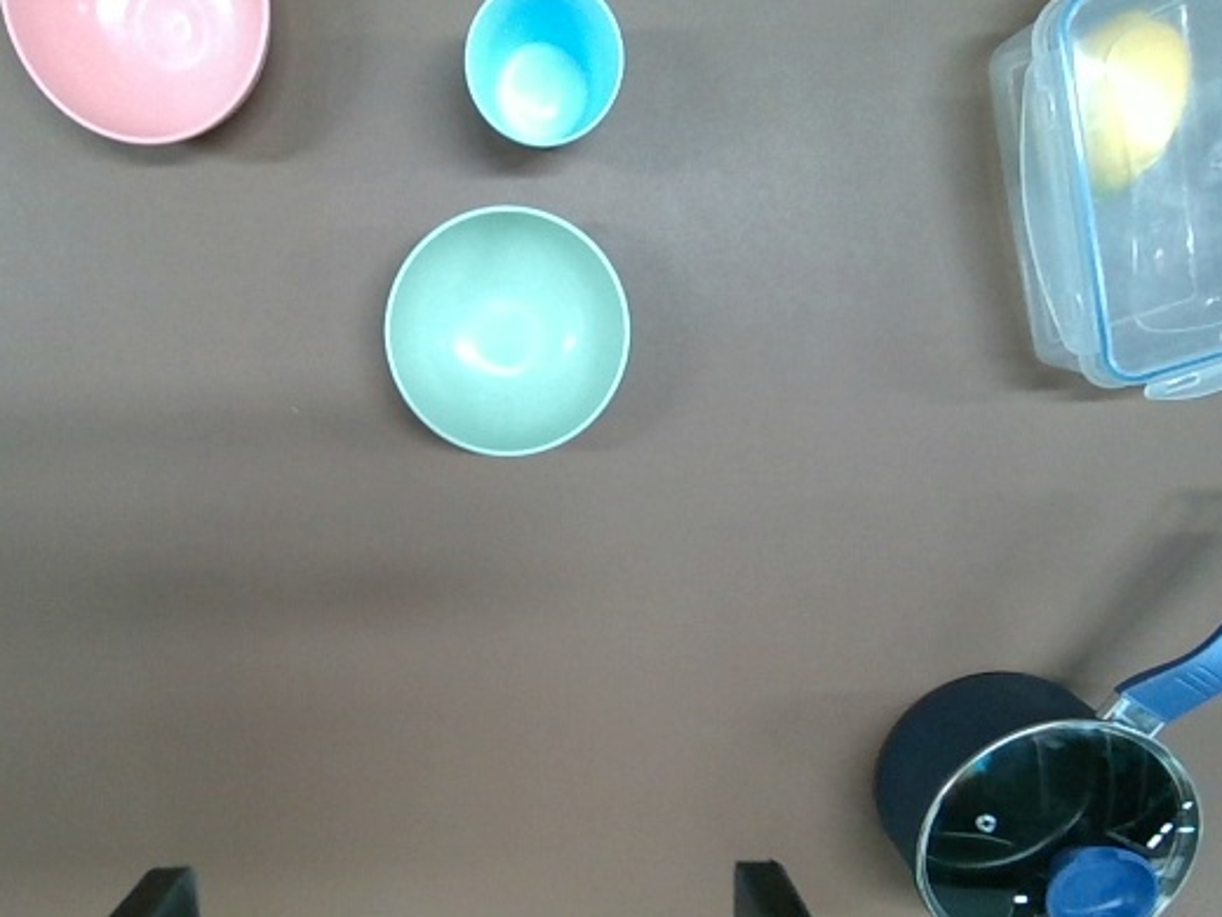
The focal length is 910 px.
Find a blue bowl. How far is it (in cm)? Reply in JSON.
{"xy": [541, 41], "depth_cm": 50.3}
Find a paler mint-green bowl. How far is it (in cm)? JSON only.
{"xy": [506, 328], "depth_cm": 54.5}
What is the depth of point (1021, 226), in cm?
52.9
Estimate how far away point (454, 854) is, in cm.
64.9
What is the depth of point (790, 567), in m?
0.593
